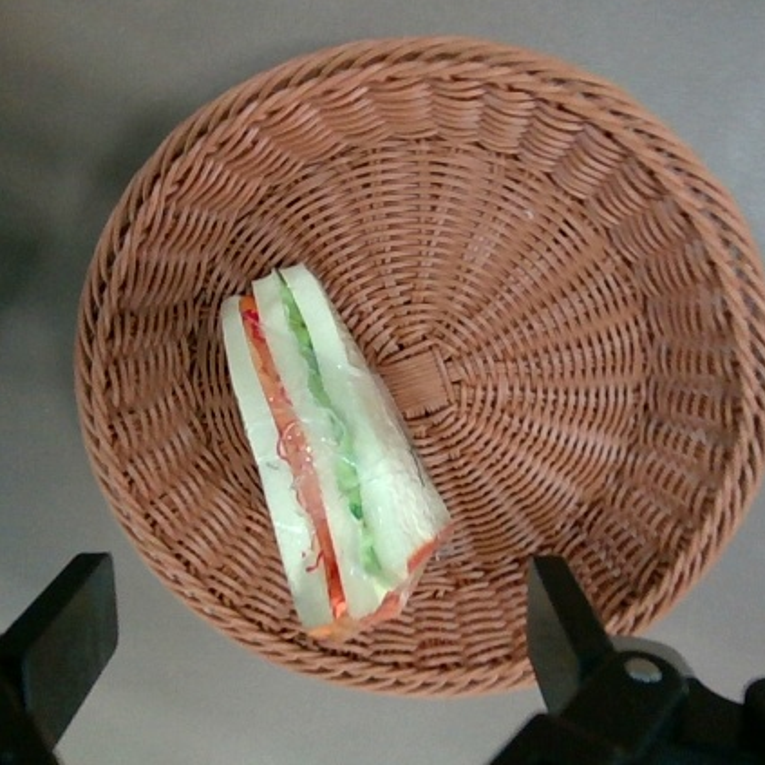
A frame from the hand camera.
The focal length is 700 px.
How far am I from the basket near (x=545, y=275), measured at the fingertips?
Close to 194 millimeters.
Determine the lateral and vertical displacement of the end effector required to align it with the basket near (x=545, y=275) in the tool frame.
The in-plane displacement from the gripper axis to the basket near (x=545, y=275) amounts to 88 millimeters right and 55 millimeters up.
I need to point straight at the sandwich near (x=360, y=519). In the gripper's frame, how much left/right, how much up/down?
The gripper should go 6 millimeters right and 26 millimeters down.
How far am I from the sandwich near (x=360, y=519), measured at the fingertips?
Close to 89 millimeters.
